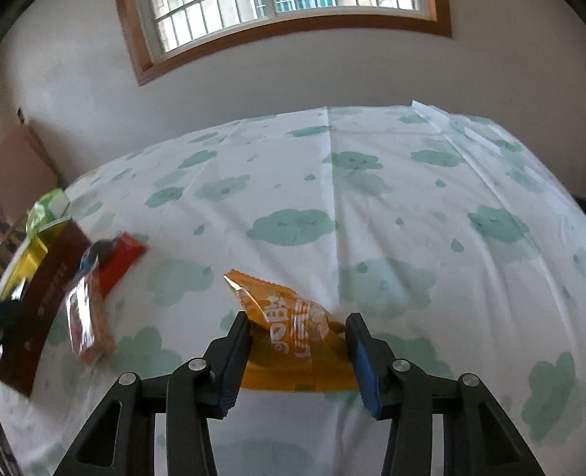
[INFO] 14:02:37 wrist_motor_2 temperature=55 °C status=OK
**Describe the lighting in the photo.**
Soft, fairly dim indoor light

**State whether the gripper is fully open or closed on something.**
The gripper is closed on a crumpled orange packet.

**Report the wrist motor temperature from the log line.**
55 °C

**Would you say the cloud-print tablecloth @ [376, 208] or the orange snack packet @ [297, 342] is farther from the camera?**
That's the cloud-print tablecloth.

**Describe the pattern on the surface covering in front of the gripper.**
It has greyish-green cloud-like shapes on a whitish background.

